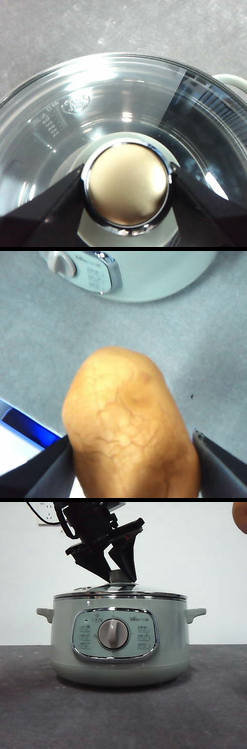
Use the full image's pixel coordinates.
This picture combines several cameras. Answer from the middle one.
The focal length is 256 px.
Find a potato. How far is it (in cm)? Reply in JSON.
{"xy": [130, 439], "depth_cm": 9.0}
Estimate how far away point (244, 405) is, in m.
0.344
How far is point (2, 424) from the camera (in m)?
0.333
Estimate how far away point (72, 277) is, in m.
0.283
